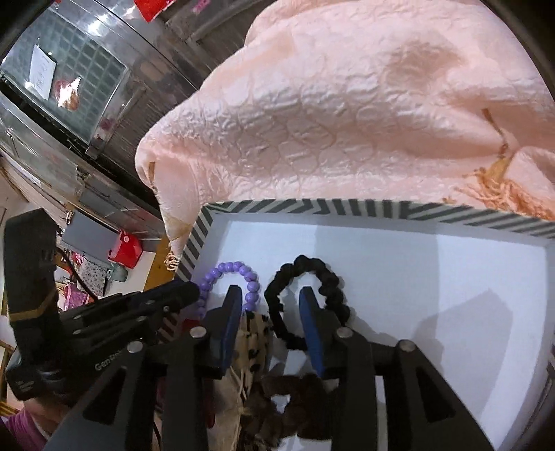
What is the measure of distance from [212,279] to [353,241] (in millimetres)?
135

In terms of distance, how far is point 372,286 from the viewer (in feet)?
0.423

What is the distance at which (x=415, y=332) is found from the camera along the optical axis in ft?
0.330

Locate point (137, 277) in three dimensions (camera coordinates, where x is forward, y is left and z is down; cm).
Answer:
(203.4, 146.8, 45.2)

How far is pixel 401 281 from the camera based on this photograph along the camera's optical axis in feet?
0.390

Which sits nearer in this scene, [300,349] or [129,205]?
[300,349]

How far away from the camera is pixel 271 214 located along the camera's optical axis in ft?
0.595

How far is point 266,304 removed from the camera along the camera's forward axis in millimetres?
166

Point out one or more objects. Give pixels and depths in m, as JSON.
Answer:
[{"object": "black scrunchie", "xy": [308, 268], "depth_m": 0.152}, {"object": "striped tray", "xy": [347, 207], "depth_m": 0.132}]

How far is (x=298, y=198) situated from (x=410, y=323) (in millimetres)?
114

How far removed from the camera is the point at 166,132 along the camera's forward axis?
0.663ft

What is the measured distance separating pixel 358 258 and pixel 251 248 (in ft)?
0.321

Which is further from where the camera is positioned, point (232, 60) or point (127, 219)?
point (127, 219)

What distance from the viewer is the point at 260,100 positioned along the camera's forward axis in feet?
0.419

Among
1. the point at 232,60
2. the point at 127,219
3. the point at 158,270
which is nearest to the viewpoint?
the point at 232,60

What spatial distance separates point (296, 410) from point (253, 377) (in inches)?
1.47

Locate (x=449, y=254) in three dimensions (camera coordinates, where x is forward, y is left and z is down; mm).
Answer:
(105, -122, 11)

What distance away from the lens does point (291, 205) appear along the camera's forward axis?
15.5 cm
